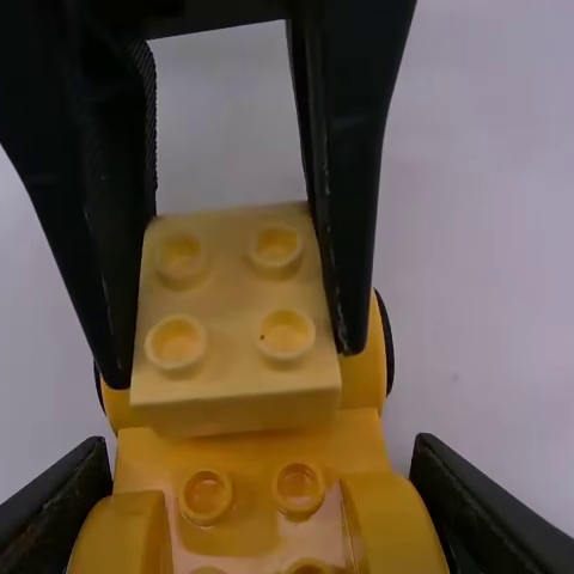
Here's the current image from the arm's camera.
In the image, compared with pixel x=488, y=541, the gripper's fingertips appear higher.
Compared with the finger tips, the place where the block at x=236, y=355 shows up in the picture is higher.
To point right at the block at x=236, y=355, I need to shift 0.2 in to the left and 1.1 in up.
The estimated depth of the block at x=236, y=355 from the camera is 3.1 in.
